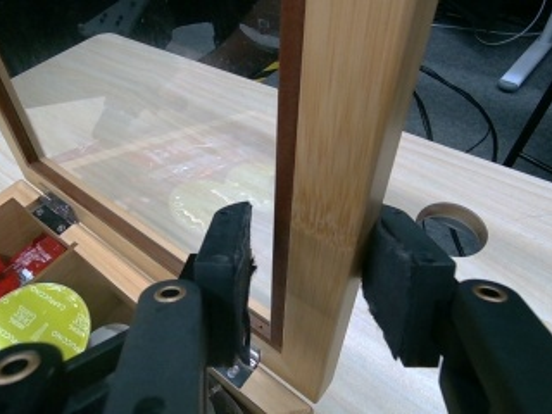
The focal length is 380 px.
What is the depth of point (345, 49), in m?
0.06
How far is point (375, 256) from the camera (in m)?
0.09
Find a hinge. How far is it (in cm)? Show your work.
Location: (54, 211)
Opposite edges: (45, 225), (64, 202)
Size in pixels = √((64 − 45)² + (225 − 202)²) = 30 px
True size ≈ 1.8 cm
Depth = focal length × true size / size in pixels = 380 × 1.8 / 30 = 22.8 cm
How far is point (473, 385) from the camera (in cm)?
6.5
